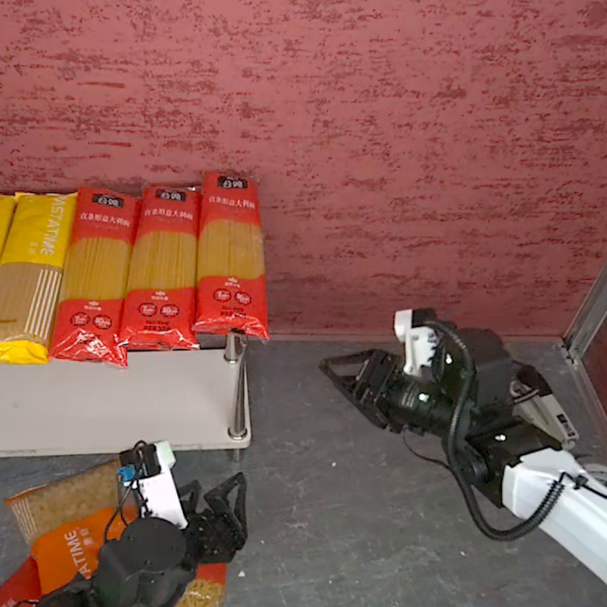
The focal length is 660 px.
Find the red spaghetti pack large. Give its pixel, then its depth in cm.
(90, 325), 73.2 cm
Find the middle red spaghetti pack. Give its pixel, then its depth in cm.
(162, 266), 78.7 cm
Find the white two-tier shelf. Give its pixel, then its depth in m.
(161, 399), 1.070 m
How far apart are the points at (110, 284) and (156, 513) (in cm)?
28.5
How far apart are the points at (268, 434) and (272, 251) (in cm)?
31.2
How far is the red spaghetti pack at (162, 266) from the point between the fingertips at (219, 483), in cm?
26.7
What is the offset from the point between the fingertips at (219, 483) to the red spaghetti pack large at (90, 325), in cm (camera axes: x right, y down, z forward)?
-14.4, -18.0, -3.0
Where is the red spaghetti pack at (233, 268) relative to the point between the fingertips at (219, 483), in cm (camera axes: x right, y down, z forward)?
1.6, -25.6, 3.1
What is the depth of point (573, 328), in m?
1.246
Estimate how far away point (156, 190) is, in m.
0.875
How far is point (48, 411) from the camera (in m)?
1.037
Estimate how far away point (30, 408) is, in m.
1.050
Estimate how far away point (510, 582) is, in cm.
94.4
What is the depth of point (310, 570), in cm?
94.9
